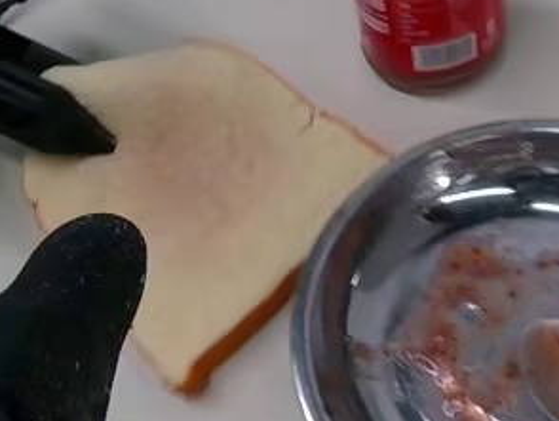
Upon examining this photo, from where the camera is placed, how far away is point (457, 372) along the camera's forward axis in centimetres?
22.6

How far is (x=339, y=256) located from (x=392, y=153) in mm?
57

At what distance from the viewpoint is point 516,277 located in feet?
0.782

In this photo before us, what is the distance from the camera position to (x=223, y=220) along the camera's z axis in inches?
10.71

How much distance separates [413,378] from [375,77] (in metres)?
0.132

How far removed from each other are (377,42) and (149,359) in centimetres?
14.2

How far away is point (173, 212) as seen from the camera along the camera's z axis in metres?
0.278

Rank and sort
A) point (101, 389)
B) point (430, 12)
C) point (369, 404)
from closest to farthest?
1. point (101, 389)
2. point (369, 404)
3. point (430, 12)

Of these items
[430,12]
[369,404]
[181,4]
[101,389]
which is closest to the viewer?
[101,389]

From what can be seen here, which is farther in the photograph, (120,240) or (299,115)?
(299,115)

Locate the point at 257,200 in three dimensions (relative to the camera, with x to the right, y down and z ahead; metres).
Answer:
(-0.007, -0.003, 0.274)

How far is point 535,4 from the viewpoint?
1.027 ft

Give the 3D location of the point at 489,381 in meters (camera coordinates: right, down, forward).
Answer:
(0.063, 0.051, 0.222)

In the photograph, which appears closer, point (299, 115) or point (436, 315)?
point (436, 315)

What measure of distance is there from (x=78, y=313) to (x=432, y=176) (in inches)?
7.27

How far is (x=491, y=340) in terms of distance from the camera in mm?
229

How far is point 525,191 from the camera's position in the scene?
250mm

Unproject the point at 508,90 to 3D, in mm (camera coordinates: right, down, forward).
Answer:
(89, -46, 289)

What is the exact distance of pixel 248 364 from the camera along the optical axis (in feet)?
0.813

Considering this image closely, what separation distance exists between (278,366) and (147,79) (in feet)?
0.457

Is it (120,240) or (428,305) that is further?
(428,305)

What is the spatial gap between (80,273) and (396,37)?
0.695 feet

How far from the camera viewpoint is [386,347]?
235mm
